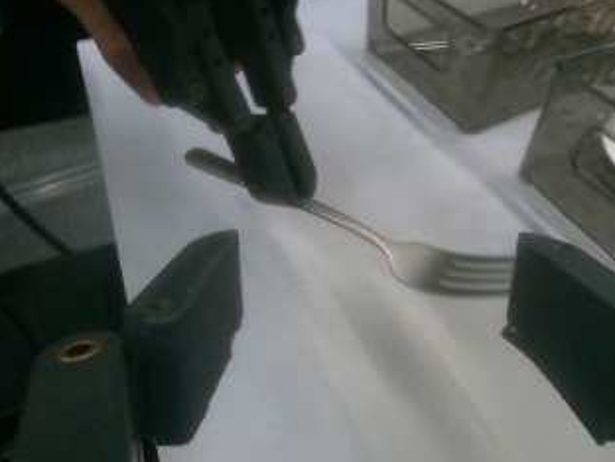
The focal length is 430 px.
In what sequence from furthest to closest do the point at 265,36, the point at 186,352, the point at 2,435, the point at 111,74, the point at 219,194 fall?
the point at 111,74 > the point at 219,194 > the point at 2,435 > the point at 265,36 > the point at 186,352

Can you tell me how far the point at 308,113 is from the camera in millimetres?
327

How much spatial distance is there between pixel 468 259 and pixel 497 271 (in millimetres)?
17

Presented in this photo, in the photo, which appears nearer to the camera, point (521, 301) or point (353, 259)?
point (521, 301)

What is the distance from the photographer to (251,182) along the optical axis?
0.650ft

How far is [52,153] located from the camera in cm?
136.1

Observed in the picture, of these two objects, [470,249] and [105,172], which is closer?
[470,249]

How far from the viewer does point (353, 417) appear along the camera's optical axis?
185 millimetres

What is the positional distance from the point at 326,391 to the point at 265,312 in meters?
0.051

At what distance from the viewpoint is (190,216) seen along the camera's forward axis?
26.8 centimetres

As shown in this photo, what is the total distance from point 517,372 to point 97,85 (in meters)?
0.375

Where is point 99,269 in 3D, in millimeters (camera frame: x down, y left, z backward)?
(31, 164, -351)

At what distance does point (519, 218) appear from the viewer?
9.75 inches

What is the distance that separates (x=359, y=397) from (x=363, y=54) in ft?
0.980

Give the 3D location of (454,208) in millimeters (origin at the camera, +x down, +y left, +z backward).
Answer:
(-14, -90, -256)

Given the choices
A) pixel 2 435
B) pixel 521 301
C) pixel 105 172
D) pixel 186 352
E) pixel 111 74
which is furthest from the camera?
pixel 111 74

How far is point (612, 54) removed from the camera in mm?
226

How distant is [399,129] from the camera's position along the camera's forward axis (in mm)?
309

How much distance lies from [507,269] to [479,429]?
3.46 inches

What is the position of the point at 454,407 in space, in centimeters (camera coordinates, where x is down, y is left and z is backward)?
(7.7, -6.4, -18.3)

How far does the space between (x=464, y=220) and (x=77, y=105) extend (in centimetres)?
137.4

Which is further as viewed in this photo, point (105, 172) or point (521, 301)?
point (105, 172)

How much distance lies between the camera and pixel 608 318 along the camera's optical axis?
2.65 inches
